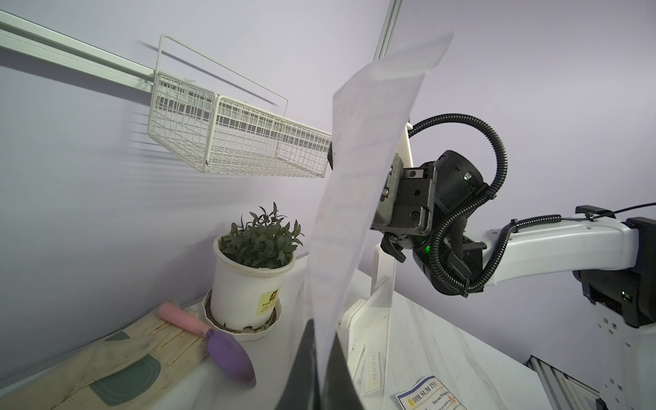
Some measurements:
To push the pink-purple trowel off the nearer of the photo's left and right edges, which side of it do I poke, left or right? right
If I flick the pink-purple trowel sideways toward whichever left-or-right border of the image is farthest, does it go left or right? right
